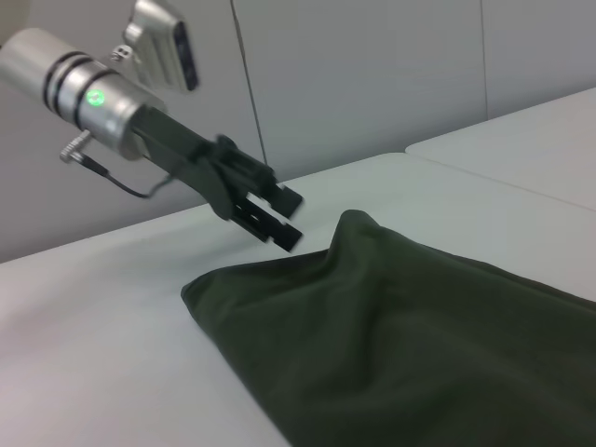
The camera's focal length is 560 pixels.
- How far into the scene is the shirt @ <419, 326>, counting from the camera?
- Estimated at 40.3 cm.
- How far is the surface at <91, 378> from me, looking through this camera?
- That's 43.2 cm.
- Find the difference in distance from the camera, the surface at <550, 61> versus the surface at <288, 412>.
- Estimated 59.7 cm.
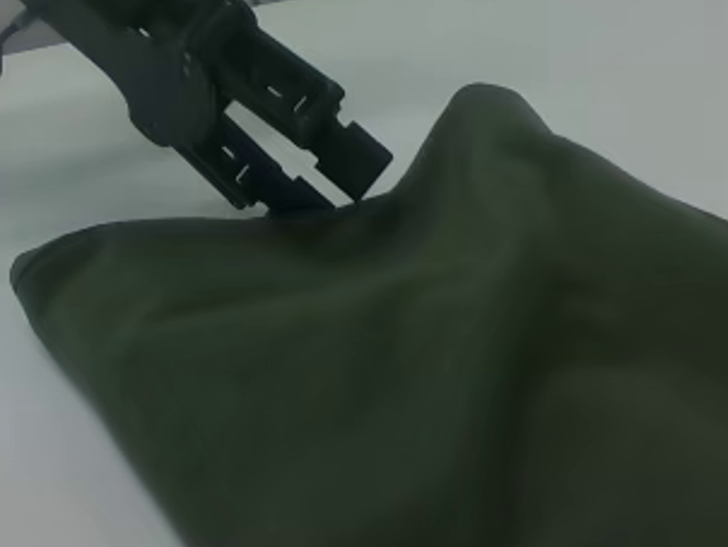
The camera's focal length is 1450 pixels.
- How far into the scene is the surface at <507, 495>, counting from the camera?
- Estimated at 37.0 cm.
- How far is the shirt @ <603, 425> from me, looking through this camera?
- That's 39.3 cm.
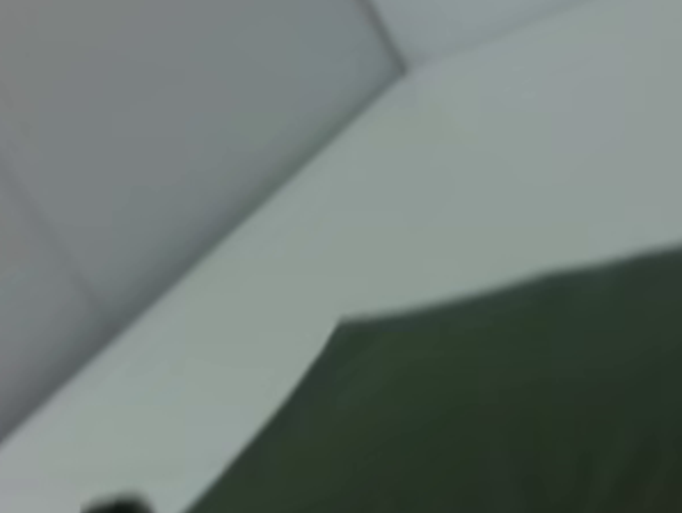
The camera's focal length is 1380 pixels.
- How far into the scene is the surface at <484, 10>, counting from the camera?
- Estimated at 119.0 cm.
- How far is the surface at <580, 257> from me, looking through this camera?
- That's 66.9 cm.
